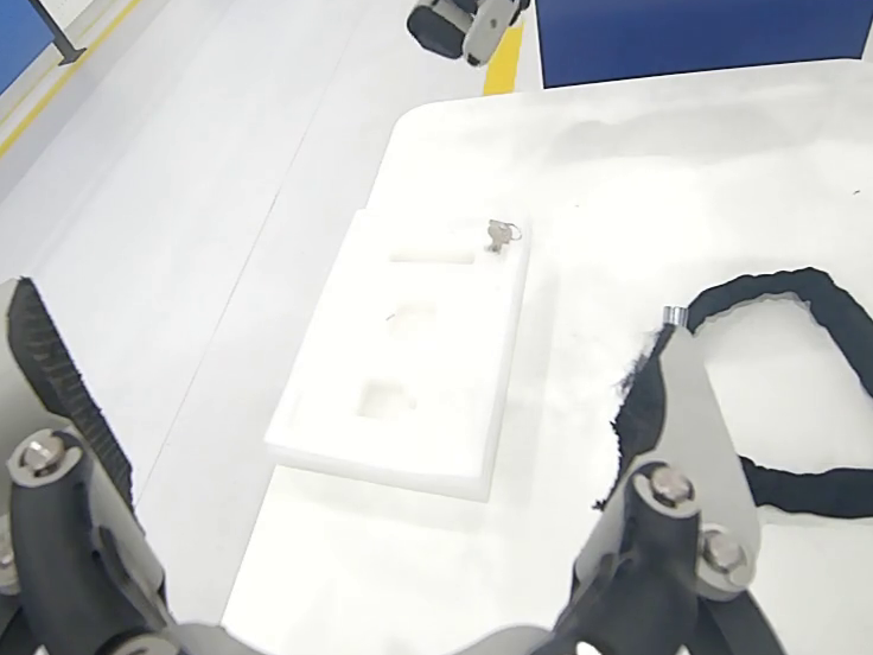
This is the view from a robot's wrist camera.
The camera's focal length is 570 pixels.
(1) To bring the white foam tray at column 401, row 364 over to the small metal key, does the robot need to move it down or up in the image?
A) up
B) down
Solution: A)
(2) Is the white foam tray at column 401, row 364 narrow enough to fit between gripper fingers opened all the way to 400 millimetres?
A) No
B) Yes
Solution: B)
